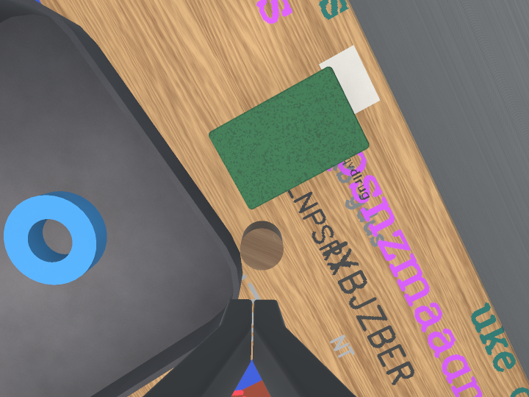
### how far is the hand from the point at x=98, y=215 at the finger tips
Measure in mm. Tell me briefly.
Something like 180 millimeters.

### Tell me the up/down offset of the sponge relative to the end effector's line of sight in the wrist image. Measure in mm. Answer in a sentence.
That's 73 millimeters up, gripper frame.

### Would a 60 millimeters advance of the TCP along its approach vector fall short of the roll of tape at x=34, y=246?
yep

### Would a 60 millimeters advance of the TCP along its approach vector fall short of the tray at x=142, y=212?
yep

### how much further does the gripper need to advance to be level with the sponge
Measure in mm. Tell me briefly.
101 millimeters or so.

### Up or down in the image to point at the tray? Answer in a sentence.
It's up.

